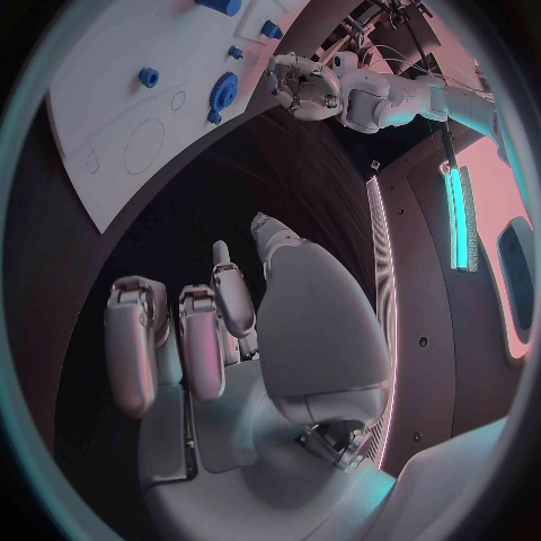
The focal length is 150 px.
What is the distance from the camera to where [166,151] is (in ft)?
0.567

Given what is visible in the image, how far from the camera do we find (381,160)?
7.323 feet

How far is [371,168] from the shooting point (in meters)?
2.392

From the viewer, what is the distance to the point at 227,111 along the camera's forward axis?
0.252 metres

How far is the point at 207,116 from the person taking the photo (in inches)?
8.05

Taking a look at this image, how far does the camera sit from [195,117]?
180 mm

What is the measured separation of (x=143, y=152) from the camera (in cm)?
13.1
